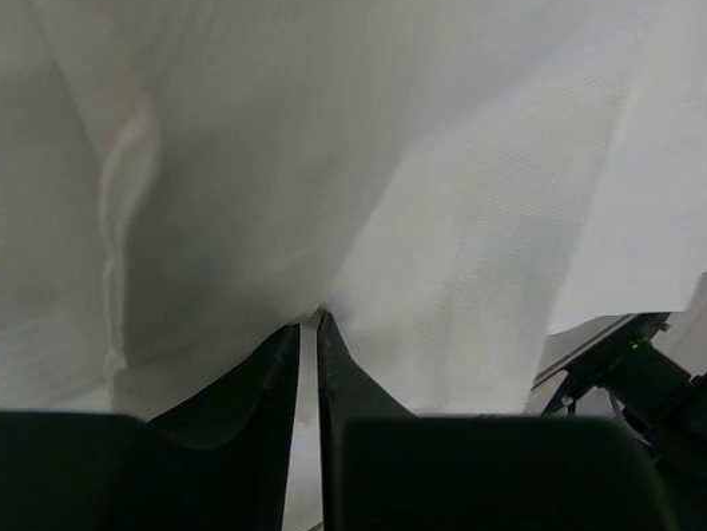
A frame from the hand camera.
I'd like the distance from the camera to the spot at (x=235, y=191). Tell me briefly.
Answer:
12.6 cm from the camera.
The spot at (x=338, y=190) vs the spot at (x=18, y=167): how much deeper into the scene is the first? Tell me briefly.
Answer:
Around 4.2 cm deeper.
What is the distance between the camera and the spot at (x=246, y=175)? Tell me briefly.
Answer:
12.5 cm.
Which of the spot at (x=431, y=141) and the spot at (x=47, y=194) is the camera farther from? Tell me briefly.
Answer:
Looks like the spot at (x=431, y=141).
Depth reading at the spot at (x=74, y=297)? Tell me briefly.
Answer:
12.4 cm from the camera.
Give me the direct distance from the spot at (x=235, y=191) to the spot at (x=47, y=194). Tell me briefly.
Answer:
~4.1 cm
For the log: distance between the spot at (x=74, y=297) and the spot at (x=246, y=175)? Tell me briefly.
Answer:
Somewhere around 5.2 cm.
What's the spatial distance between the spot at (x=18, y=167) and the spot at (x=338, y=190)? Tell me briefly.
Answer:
About 7.5 cm.
